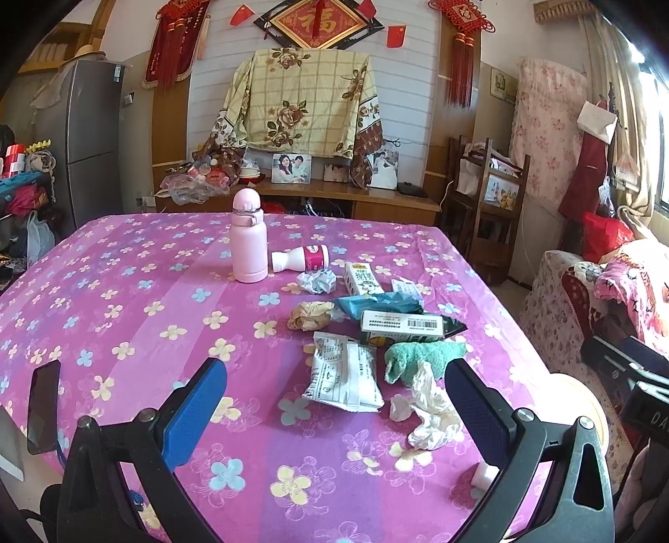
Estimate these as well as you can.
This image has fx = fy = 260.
How wide do my fingers need to spread to hold the white printed packet? -> 7.1 cm
Where along the depth axis is the white printed packet, counting from the camera? -> 25.5 cm
